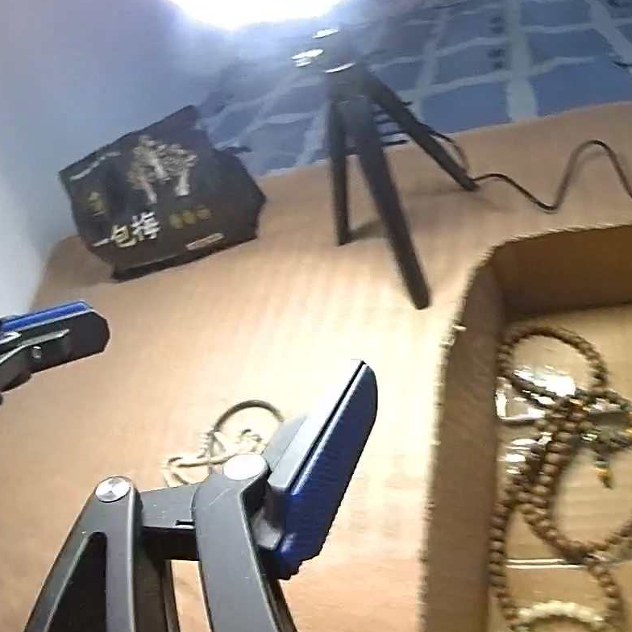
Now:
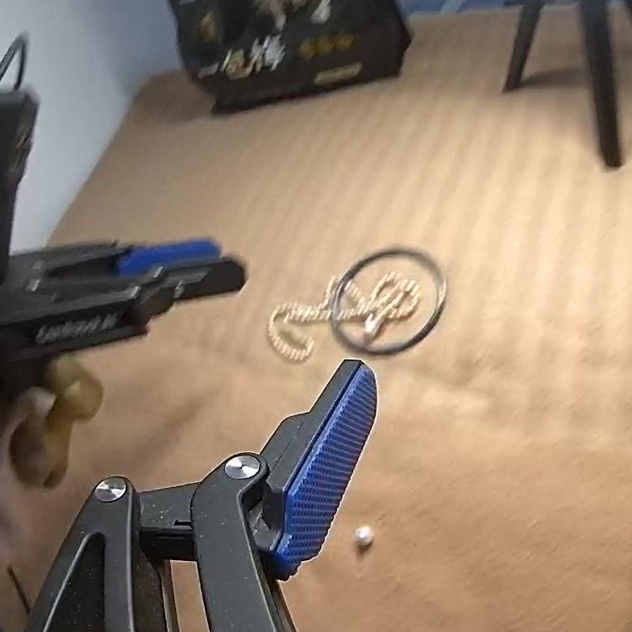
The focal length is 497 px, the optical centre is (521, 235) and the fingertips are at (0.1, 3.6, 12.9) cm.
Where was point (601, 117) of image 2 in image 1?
[403, 265]
